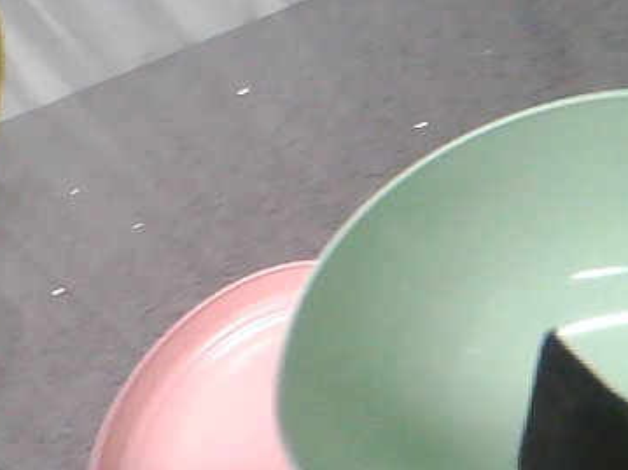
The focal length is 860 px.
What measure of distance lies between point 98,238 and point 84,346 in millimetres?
140

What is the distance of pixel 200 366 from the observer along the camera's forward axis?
0.510 m

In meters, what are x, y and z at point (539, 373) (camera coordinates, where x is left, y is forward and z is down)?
(-0.028, 0.114, 0.017)

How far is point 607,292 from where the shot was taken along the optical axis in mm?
372

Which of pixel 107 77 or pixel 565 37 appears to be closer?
pixel 565 37

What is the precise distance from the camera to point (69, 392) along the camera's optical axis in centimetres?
58.7

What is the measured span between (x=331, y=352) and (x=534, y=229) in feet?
0.331

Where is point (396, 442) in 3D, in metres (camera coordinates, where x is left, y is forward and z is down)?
(-0.032, 0.351, 0.082)

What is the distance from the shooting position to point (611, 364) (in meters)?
0.362

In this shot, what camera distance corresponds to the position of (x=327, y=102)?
678 mm

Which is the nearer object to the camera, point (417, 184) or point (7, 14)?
point (417, 184)

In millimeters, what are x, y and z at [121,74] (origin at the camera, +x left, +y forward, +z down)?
(228, 1002, -192)

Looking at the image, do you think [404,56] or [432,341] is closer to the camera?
[432,341]

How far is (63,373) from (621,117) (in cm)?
42.5

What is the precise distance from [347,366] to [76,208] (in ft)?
1.693

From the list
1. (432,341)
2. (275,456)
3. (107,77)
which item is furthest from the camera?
(107,77)

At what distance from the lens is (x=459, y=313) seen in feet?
1.253

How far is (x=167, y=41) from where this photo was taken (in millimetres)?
944

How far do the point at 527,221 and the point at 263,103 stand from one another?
1.329ft

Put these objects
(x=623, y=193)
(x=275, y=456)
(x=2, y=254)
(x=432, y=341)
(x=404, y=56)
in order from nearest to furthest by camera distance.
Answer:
(x=623, y=193)
(x=432, y=341)
(x=275, y=456)
(x=404, y=56)
(x=2, y=254)

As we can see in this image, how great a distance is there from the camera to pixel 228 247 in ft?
1.994

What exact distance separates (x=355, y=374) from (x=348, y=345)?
12 mm

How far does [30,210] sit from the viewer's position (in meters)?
0.868
